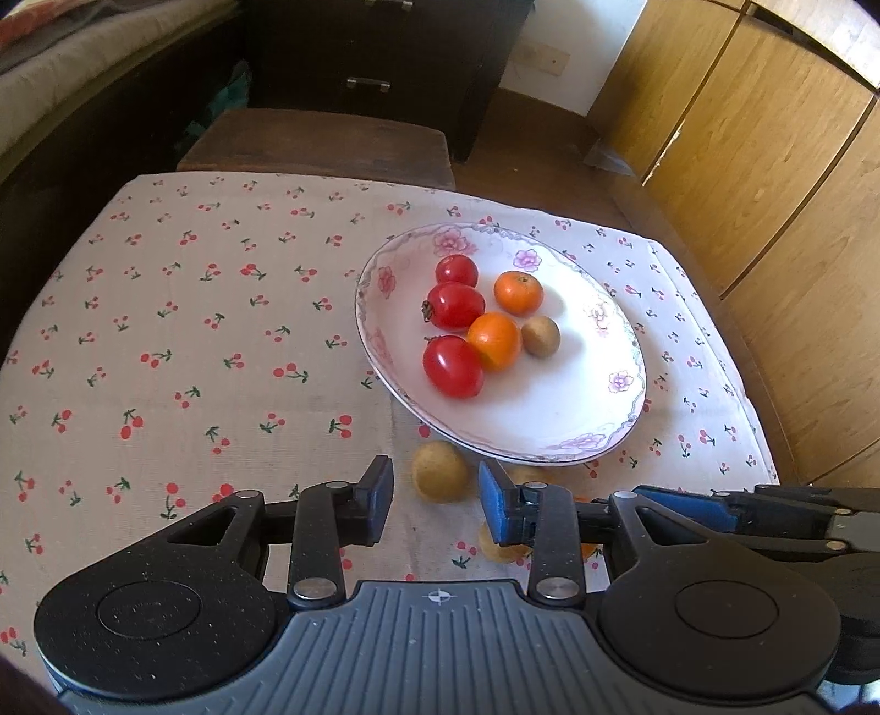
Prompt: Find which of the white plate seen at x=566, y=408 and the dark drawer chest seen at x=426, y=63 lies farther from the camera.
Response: The dark drawer chest

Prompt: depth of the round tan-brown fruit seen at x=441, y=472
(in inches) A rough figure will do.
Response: Around 7 in

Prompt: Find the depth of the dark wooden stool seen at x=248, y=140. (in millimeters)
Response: Around 342 mm

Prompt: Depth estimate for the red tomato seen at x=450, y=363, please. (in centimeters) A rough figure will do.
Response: Around 21 cm

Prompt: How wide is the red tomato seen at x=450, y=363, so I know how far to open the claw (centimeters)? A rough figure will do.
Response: Around 3 cm

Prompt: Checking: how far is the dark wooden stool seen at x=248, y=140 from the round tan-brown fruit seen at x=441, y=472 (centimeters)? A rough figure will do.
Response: Around 38 cm

